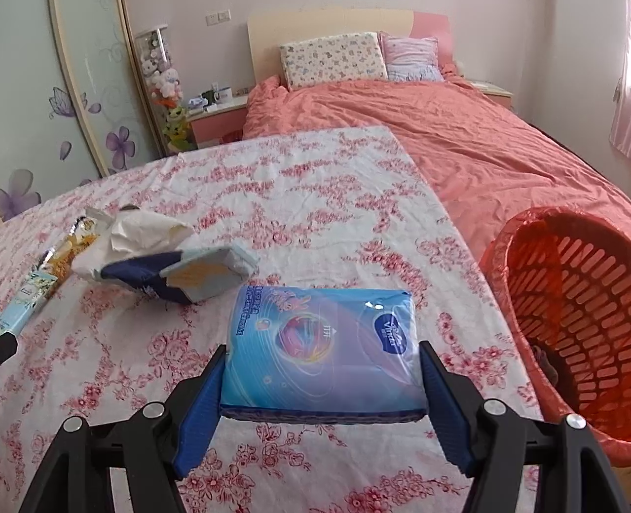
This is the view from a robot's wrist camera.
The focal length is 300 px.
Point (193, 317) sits 203 mm from the camera.
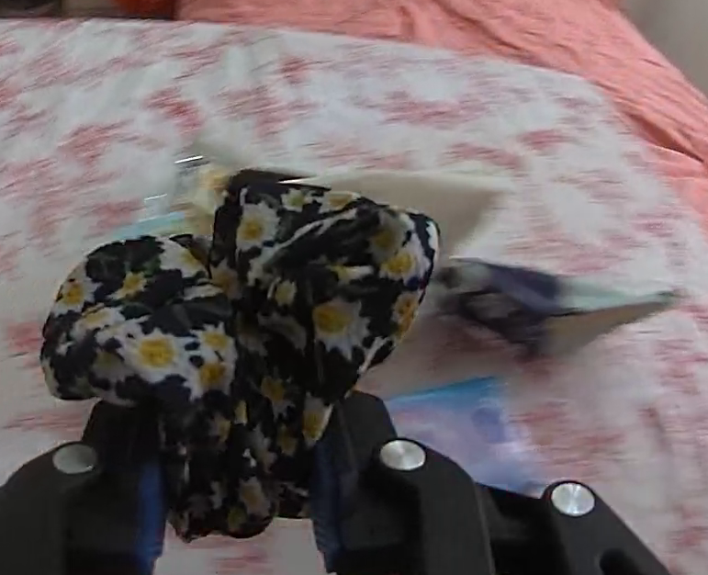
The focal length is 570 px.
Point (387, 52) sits 443 mm from the camera.
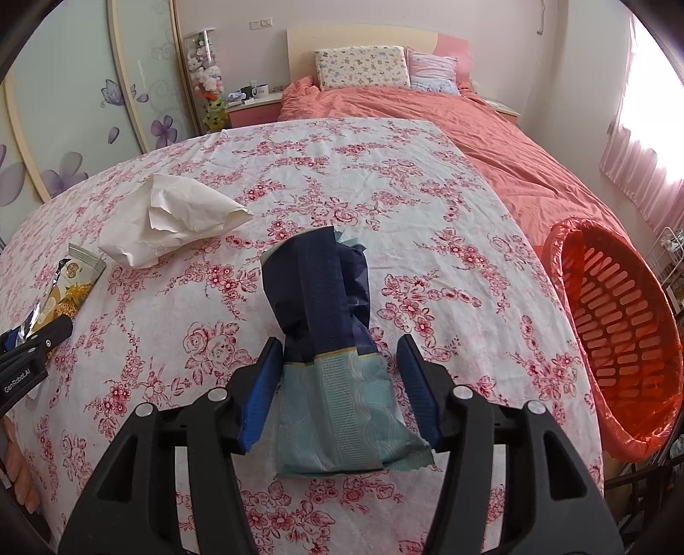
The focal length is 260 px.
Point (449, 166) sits 248 mm from the camera.
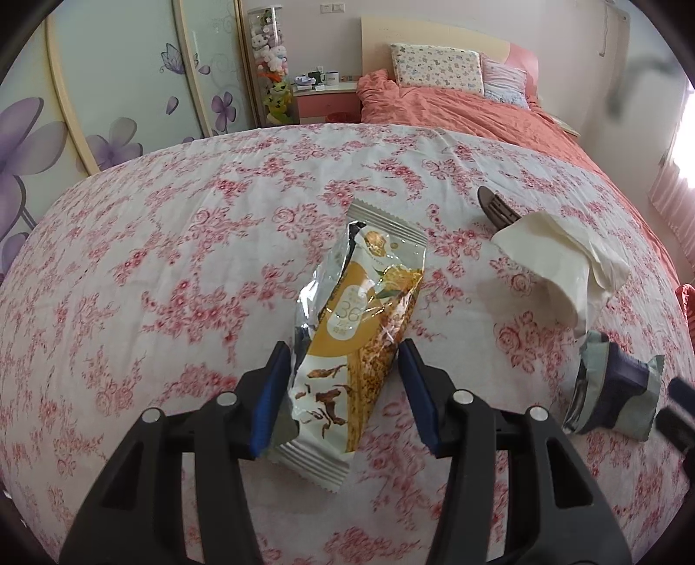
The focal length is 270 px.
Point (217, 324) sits 138 mm from the camera.
